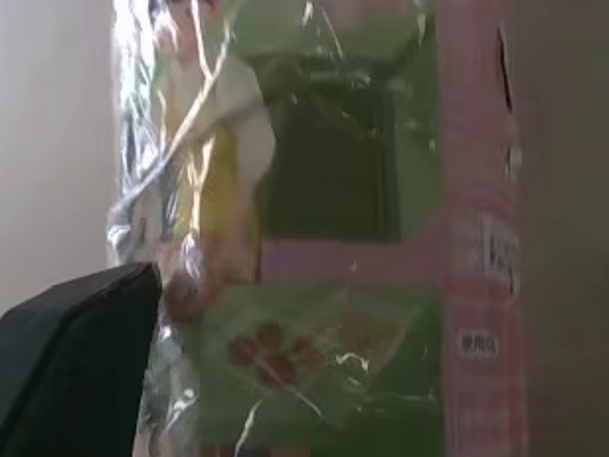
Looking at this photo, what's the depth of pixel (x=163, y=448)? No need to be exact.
4 inches
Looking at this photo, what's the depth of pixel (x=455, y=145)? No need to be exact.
4 inches
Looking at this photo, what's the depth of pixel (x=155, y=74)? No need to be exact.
4 inches
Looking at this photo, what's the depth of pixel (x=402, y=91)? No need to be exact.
4 inches
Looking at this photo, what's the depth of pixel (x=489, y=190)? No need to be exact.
4 inches
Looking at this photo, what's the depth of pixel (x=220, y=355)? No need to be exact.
4 inches
